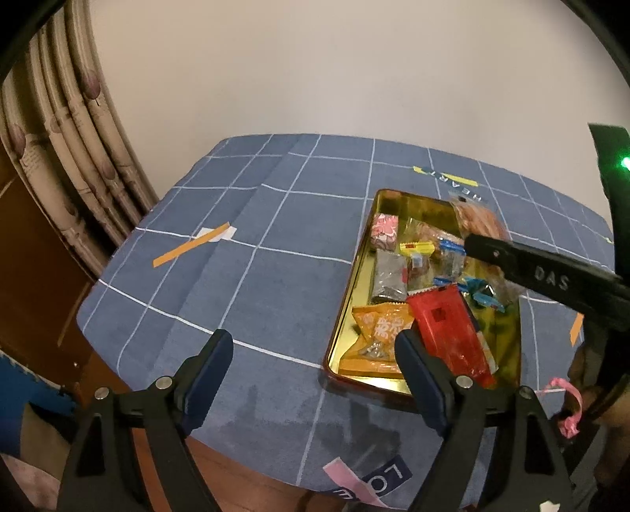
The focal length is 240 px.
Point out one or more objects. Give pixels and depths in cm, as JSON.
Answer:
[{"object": "checked tabletop", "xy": [237, 236], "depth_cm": 31.8}]

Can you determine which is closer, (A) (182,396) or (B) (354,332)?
(A) (182,396)

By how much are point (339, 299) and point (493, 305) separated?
6.72 inches

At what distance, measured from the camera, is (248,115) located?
1.679ft

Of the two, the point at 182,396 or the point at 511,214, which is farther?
the point at 511,214

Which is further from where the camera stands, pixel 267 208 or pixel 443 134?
pixel 443 134

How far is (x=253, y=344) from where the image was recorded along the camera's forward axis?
23.2 centimetres

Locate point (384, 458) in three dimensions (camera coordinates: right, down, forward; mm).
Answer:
(59, 161, 152)

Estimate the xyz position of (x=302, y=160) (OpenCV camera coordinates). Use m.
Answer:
(-0.022, -0.210, 0.441)

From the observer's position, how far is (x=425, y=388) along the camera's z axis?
76mm

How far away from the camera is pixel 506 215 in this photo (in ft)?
1.04

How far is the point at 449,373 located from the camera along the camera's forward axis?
0.242 feet

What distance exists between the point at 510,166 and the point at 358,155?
1.251ft

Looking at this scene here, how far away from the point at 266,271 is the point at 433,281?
0.626 ft

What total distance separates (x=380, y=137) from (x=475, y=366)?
0.49 m

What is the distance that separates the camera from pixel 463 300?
8.53 inches

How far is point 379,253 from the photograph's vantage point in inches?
9.90

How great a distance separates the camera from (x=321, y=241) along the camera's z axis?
12.08 inches
